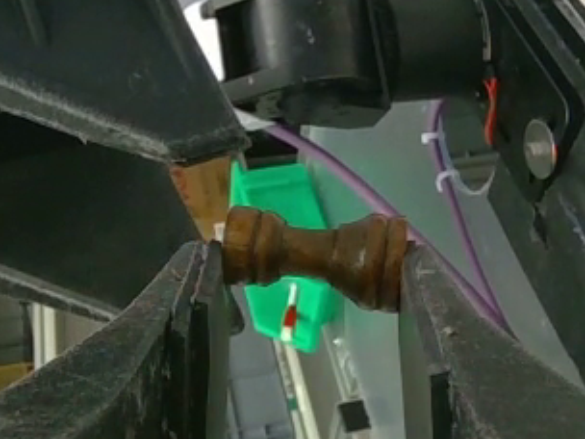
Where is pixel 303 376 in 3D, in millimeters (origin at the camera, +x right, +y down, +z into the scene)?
(30, 382, 2098)

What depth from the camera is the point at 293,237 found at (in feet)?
0.463

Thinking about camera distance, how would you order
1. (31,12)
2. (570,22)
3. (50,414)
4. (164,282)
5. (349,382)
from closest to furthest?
(50,414) → (164,282) → (31,12) → (570,22) → (349,382)

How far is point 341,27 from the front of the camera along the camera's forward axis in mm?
406

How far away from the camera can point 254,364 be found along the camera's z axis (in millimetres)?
2217

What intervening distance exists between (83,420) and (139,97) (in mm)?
70

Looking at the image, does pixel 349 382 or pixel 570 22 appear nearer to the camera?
pixel 570 22

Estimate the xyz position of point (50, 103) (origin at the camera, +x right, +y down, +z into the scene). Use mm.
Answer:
(-38, -18, 133)

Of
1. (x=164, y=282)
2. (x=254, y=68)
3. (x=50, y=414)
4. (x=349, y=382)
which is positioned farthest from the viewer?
(x=349, y=382)

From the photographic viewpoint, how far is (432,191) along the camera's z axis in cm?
57.9

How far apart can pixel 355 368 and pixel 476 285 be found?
351 mm

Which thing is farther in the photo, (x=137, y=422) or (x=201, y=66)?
(x=201, y=66)

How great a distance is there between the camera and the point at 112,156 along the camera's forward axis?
0.191 m

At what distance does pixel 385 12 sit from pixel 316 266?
323mm

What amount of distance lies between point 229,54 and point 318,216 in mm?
492

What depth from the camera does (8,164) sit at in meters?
0.188

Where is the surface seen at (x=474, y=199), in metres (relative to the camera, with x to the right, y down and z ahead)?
(0.114, -0.013, 0.515)

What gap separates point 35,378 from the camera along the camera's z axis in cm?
8.8

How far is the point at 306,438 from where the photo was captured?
210.2 cm

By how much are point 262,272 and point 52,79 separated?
4.6 centimetres

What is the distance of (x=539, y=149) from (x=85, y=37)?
31.8 cm

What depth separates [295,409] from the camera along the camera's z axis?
7.035 feet

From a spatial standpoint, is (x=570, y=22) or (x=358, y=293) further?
(x=570, y=22)
